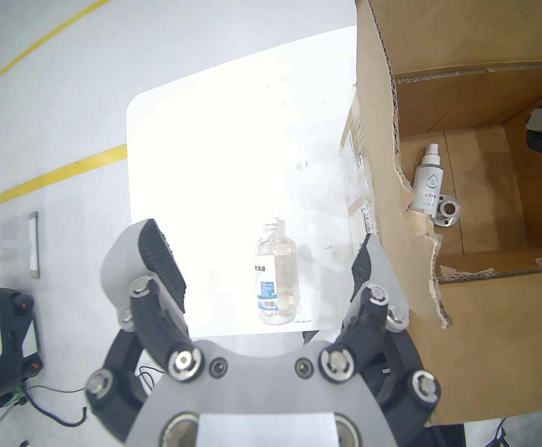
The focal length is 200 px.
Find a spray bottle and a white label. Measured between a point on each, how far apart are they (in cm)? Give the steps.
Spray bottle: at (428, 177), depth: about 31.1 cm
White label: at (264, 263), depth: about 25.4 cm
Offset in the image plane: about 29.0 cm
Depth offset = 31.1 - 25.4 = 5.7 cm
Distance = sqrt(offset in the image plane^2 + depth offset^2) = sqrt(29.0^2 + 5.7^2) = 29.6 cm
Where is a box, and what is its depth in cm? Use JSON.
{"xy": [456, 75], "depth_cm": 21.0}
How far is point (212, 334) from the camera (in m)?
0.42
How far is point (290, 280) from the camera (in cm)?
26.7
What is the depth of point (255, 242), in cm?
41.1
